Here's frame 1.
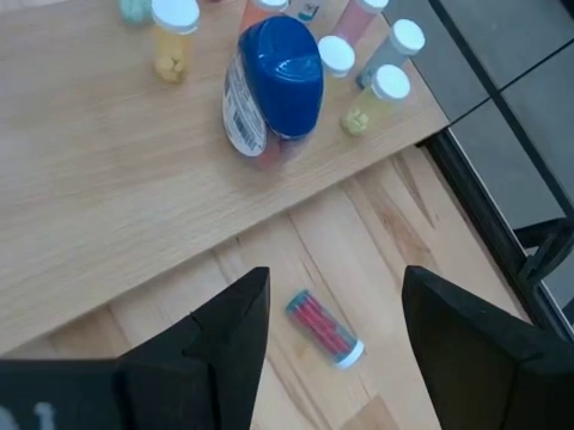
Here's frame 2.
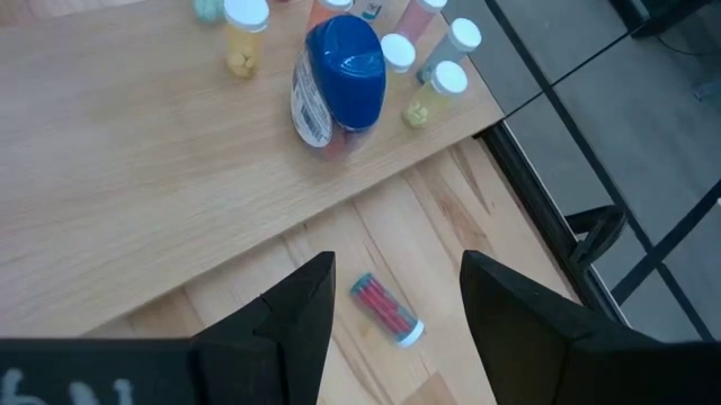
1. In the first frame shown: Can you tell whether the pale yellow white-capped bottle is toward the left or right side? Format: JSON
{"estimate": "left"}
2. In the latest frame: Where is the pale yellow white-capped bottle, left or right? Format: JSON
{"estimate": "left"}
